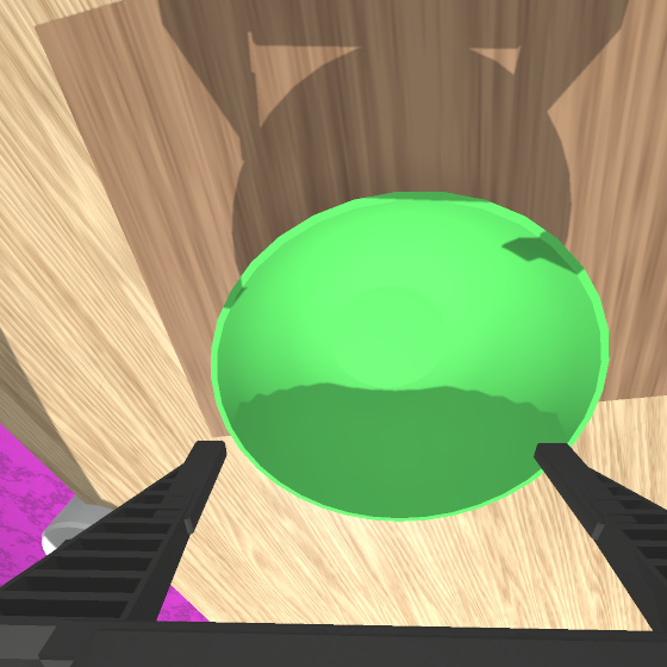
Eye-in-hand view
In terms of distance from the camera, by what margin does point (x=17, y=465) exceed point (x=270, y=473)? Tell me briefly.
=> Around 1227 millimetres, I think.
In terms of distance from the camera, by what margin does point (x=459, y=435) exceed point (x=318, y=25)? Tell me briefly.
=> Around 63 millimetres, I think.
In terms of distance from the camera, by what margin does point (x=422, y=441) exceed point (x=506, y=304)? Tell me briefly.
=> Around 43 millimetres, I think.
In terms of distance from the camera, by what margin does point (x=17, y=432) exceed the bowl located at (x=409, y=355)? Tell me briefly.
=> Around 61 millimetres, I think.
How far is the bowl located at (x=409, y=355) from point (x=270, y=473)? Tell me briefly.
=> Looks like 109 millimetres.
